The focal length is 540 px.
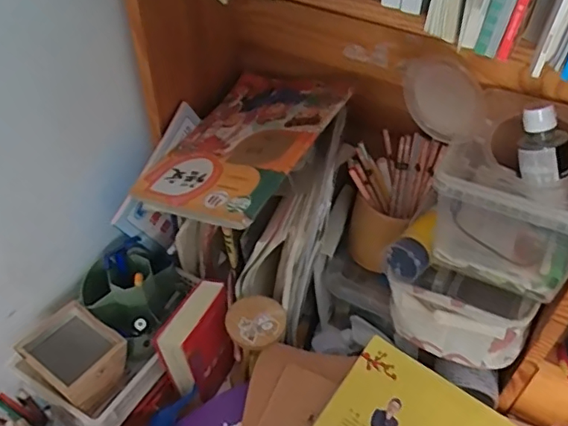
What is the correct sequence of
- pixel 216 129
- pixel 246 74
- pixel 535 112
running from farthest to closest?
pixel 246 74, pixel 216 129, pixel 535 112

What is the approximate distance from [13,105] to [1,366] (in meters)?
0.319

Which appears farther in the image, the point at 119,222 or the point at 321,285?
the point at 321,285

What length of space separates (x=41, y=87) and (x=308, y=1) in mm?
288

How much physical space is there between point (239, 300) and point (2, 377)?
0.296 m

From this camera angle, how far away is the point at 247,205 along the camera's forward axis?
0.572 metres

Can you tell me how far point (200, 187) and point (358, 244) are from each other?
0.235 meters

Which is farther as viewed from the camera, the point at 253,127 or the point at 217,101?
the point at 217,101

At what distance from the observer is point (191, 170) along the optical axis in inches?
25.51

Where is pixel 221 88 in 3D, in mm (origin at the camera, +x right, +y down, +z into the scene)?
(-88, -173, 757)

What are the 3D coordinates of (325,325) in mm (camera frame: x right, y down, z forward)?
(62, 168, 808)

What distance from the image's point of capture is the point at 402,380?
63.9 cm

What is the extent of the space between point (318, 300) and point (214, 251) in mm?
166

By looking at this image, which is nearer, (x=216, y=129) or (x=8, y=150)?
(x=8, y=150)

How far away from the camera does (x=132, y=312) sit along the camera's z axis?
70.1cm

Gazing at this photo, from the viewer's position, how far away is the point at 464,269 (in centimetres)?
57.2

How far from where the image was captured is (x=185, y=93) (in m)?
0.708

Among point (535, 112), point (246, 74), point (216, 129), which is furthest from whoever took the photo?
point (246, 74)

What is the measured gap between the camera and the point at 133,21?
0.589 m

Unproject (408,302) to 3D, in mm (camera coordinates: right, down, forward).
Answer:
(144, 105, 632)

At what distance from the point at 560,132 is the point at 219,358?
49.1cm

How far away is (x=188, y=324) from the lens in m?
0.659

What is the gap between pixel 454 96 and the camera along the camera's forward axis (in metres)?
0.560
